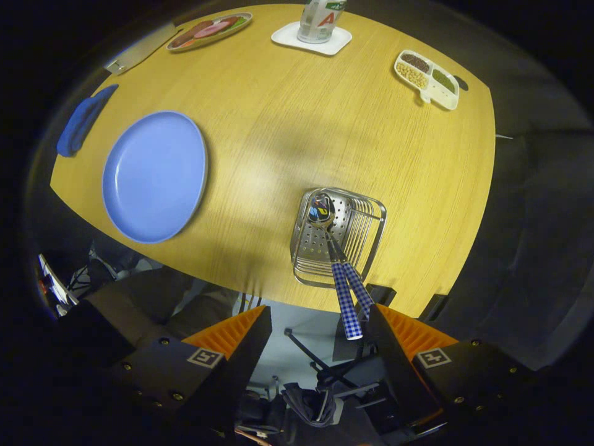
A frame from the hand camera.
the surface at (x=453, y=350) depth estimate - 0.05 m
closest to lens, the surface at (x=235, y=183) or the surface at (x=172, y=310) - The surface at (x=235, y=183)
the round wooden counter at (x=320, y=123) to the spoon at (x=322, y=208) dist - 0.14 m
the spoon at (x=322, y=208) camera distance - 0.26 m
